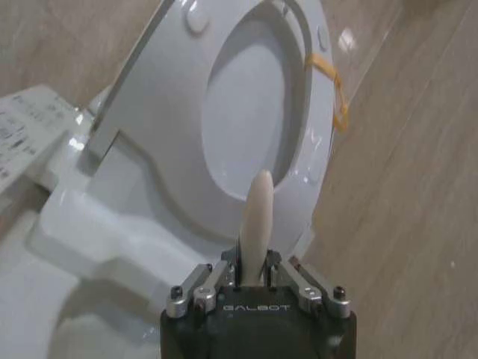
> Which has the larger depth value, pixel (339, 247) or pixel (198, 42)?
A) pixel (339, 247)
B) pixel (198, 42)
A)
> What's the length of the vector from pixel (158, 56) to pixel (391, 297)?
A) 65.2 cm
B) 19.9 cm
C) 11.0 cm
D) 36.0 cm
A)
> What distance separates pixel (158, 56) from the camera?
A) 21.9 cm
B) 10.1 cm
C) 14.9 cm
D) 32.3 cm
D)
> Pixel (242, 35) is how far from the camera?
A) 46.5 cm
B) 21.5 cm
C) 100.7 cm
A)
